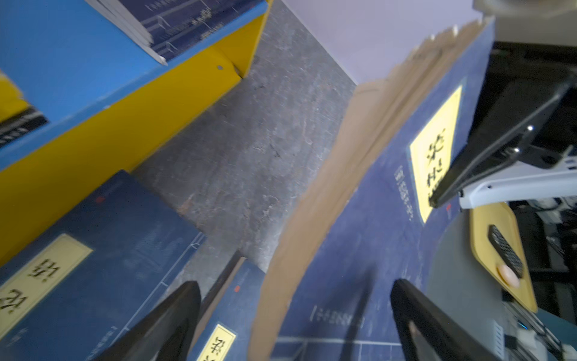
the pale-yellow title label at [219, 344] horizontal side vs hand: left
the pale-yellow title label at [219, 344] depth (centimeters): 25.1
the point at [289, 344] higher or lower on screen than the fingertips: lower
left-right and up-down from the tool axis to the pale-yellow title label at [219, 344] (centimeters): left: 8.9, then down: 19.7
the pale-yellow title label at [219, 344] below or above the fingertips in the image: below
